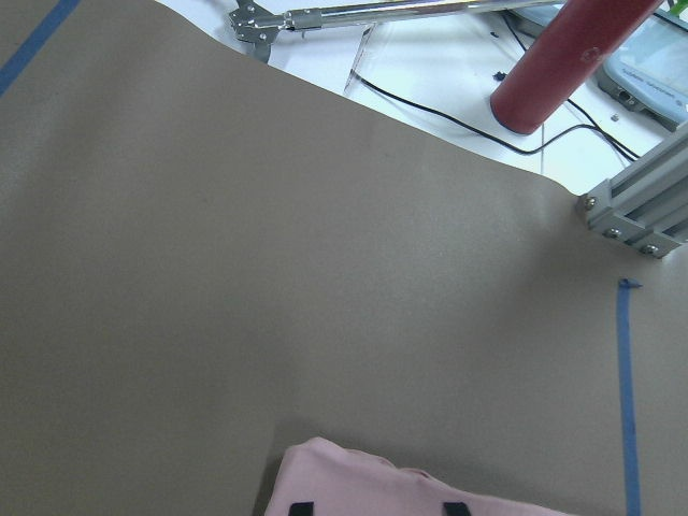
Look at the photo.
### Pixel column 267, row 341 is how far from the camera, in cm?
Approximately 24.9cm.

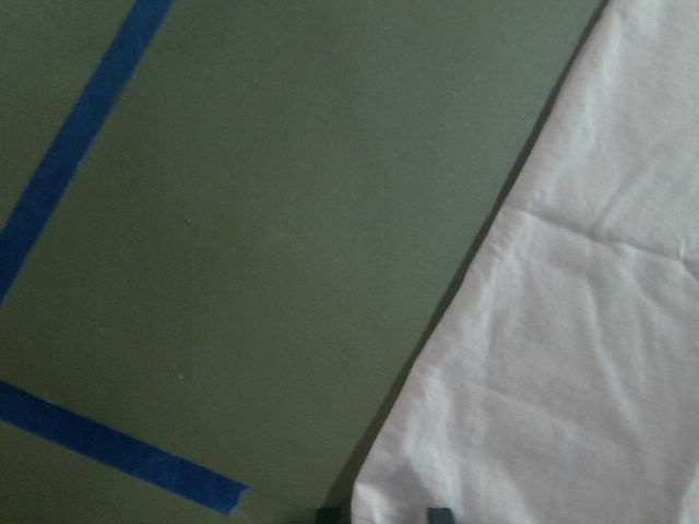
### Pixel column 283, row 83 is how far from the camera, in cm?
Approximately 16.6cm.

